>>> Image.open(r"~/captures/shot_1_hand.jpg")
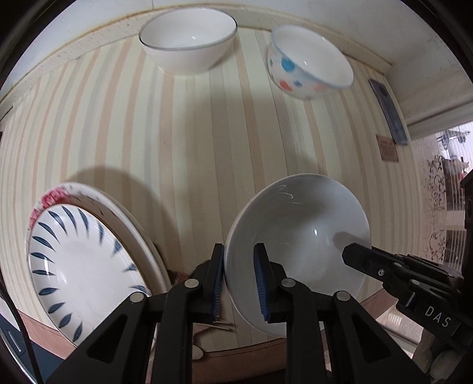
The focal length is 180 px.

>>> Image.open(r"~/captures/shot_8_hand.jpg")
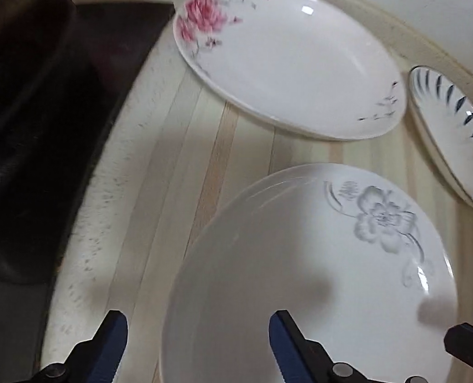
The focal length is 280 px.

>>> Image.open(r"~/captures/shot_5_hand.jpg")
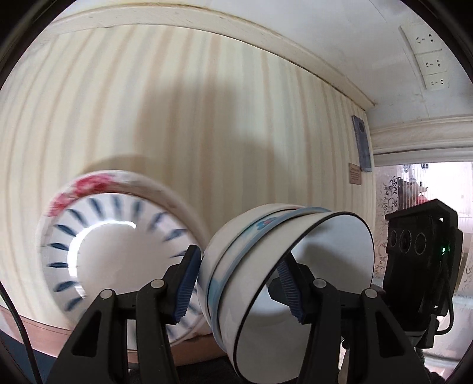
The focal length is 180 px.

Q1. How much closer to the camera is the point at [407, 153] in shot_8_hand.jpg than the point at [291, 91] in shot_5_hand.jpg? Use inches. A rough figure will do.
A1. 3

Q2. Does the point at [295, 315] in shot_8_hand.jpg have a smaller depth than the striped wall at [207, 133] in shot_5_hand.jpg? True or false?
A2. true

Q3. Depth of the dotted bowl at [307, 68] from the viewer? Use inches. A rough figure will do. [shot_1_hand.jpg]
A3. 5

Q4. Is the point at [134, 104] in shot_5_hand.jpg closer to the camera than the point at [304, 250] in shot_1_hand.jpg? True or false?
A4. false

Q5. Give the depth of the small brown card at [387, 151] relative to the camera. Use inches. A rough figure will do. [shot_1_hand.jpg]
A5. 9

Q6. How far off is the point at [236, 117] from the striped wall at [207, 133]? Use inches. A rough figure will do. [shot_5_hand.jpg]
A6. 2

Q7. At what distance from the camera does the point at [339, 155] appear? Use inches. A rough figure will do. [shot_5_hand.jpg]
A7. 13

